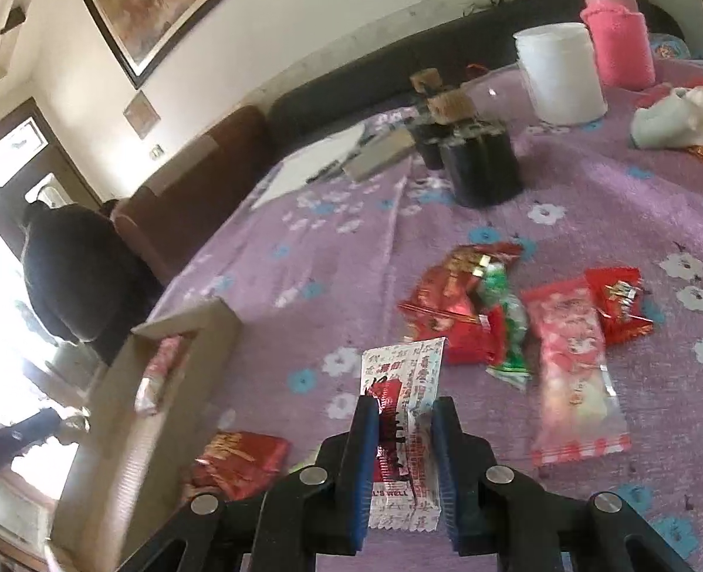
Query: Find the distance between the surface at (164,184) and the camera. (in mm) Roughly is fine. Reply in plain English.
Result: Close to 1325 mm.
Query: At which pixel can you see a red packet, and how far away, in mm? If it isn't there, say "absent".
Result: (236,463), 185 mm
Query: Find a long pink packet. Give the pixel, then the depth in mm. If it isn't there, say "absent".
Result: (571,372), 128 mm
